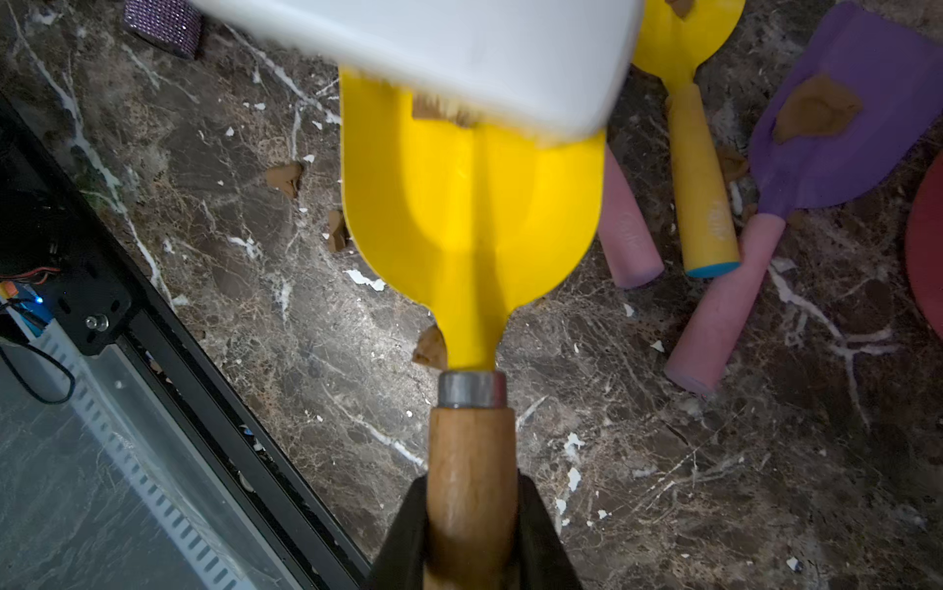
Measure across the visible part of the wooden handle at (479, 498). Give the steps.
True size ≈ 2.0 cm
Opposite edges: (426, 497), (516, 500)
Size in pixels = sqrt((516 - 426)^2 + (500 - 497)^2) = 90 px
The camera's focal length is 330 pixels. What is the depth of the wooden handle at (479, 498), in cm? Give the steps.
Distance = focal length * true size / size in pixels = 330 * 2.0 / 90 = 7.3 cm
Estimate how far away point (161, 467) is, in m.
0.274
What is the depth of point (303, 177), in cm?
24.5
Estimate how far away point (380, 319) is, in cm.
24.1
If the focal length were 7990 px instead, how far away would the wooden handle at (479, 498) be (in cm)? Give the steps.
Distance = focal length * true size / size in pixels = 7990 * 2.0 / 90 = 177.6 cm
